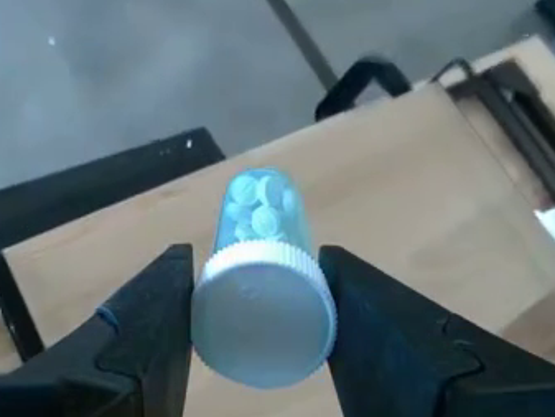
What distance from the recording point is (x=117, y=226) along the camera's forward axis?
0.34 m

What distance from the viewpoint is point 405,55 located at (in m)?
1.91

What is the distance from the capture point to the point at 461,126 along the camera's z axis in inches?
19.07

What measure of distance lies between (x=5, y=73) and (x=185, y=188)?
4.050 ft

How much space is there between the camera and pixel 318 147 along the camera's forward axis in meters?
0.42

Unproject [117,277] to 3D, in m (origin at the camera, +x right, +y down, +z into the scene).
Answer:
(-0.100, 0.043, 0.327)

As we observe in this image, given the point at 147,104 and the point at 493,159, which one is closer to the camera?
the point at 493,159

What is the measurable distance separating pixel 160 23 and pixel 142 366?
5.496ft

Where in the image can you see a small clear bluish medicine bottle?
(259, 234)

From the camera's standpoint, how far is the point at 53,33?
1444 millimetres

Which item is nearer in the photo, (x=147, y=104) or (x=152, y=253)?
(x=152, y=253)

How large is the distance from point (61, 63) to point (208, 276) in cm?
151.3

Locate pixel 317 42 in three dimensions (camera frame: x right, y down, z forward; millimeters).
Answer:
(128, -558, 1785)

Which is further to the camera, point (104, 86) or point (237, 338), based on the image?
point (104, 86)

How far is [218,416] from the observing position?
1.168 ft

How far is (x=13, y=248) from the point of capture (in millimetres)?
316

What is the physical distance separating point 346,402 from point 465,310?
1.131 ft

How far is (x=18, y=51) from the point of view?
1.38 metres
